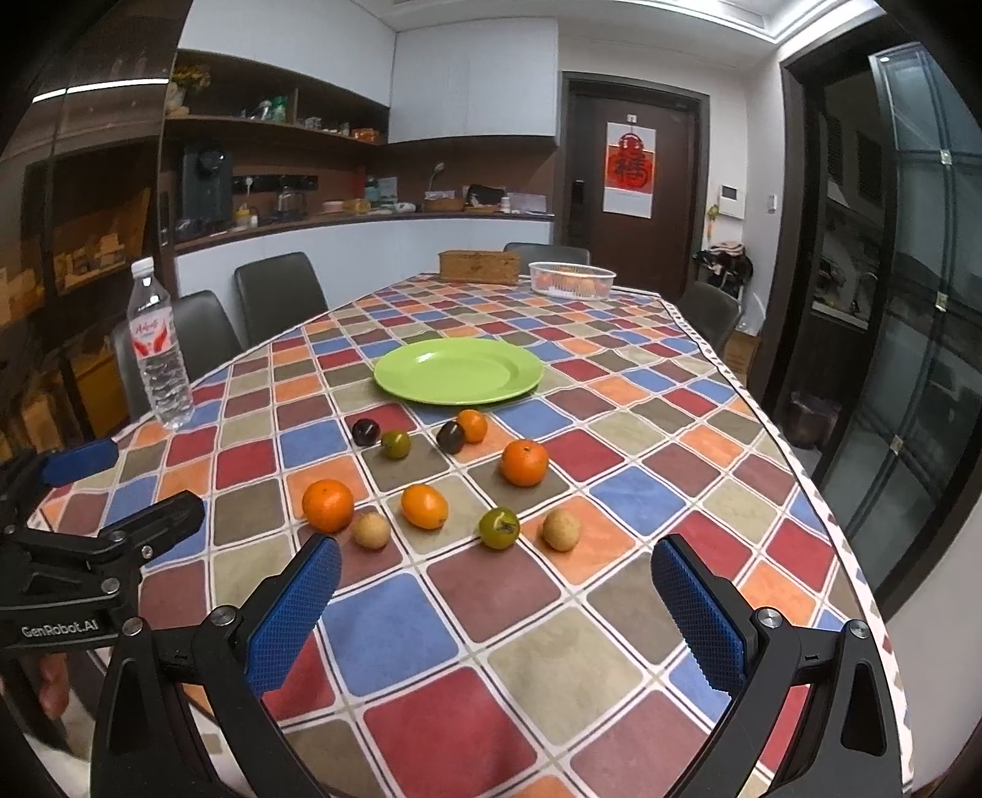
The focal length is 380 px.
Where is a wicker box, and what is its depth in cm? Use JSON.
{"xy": [458, 264], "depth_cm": 111.9}
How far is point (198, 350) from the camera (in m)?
0.75
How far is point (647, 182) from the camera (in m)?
2.01
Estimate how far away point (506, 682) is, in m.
0.17
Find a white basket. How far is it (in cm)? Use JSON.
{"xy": [568, 281], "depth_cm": 95.3}
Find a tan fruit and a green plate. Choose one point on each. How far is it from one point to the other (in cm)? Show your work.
Tan fruit: at (560, 527), depth ≈ 24.6 cm
Green plate: at (441, 369), depth ≈ 50.8 cm
Difference in the image plane ≈ 18.5 cm
Depth difference = 50.8 - 24.6 = 26.2 cm
Straight-line distance = sqrt(difference in the image plane^2 + depth difference^2) = sqrt(18.5^2 + 26.2^2) = 32.1 cm
